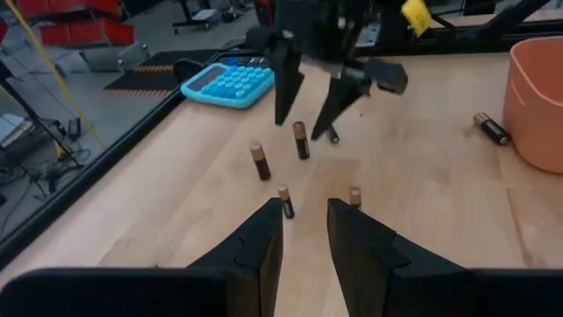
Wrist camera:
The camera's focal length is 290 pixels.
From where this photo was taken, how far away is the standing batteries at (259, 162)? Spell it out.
thirty-two centimetres
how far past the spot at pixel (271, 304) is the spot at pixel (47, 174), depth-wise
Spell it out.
one hundred ninety-three centimetres
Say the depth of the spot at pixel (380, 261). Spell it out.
six centimetres
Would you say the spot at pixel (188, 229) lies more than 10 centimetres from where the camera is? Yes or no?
yes
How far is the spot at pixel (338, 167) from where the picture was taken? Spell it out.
thirty-three centimetres
